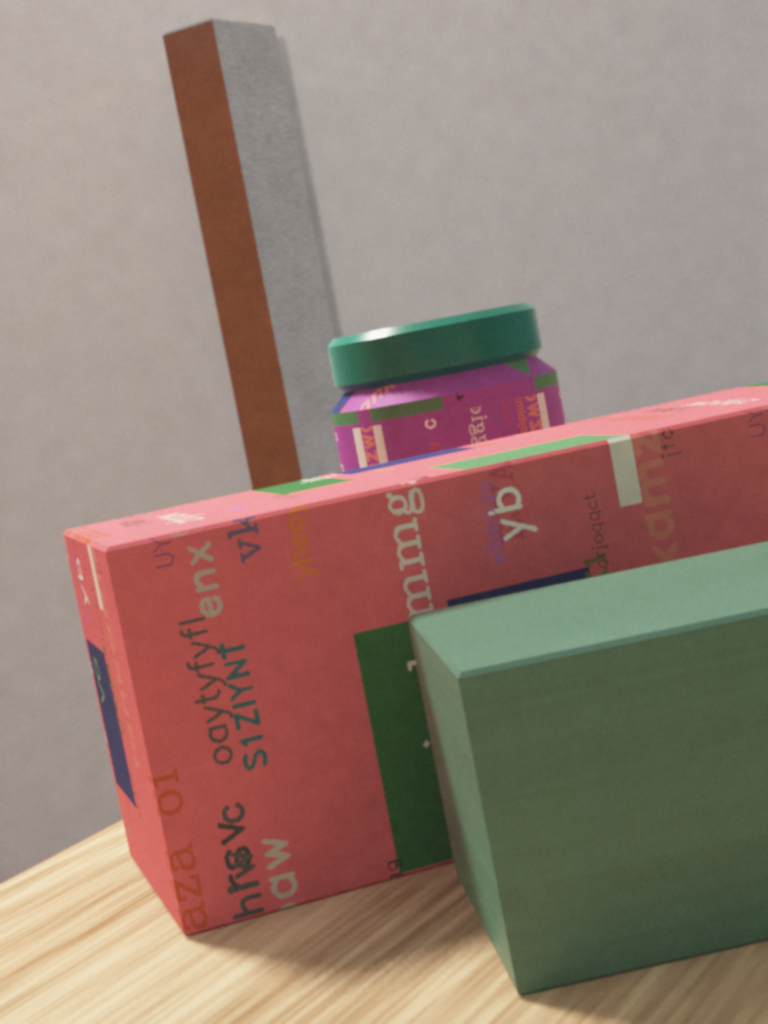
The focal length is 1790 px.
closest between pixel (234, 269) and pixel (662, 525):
pixel (662, 525)
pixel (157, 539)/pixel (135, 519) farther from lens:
pixel (135, 519)
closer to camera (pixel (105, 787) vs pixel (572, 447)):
pixel (572, 447)
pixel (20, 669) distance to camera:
281 centimetres
